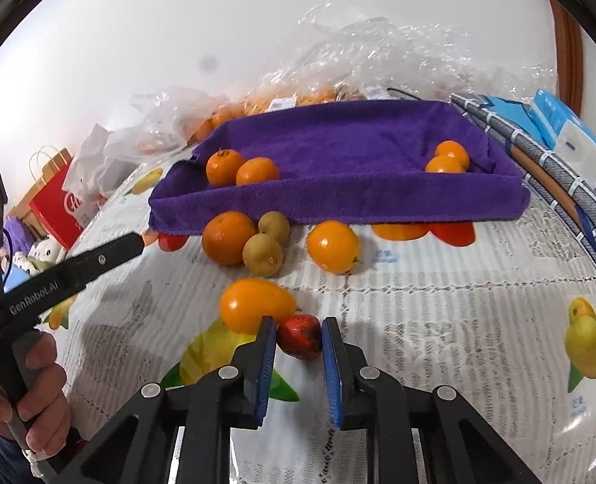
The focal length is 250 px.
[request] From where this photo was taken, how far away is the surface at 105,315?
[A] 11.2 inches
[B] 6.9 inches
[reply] B
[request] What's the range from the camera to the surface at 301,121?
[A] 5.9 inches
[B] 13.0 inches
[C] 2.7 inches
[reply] B
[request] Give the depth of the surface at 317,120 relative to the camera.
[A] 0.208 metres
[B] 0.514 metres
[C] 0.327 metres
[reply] C
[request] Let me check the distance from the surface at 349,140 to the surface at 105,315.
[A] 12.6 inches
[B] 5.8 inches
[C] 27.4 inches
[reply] A
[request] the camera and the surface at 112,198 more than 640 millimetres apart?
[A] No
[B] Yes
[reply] A
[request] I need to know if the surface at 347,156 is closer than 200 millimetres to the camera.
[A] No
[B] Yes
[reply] A
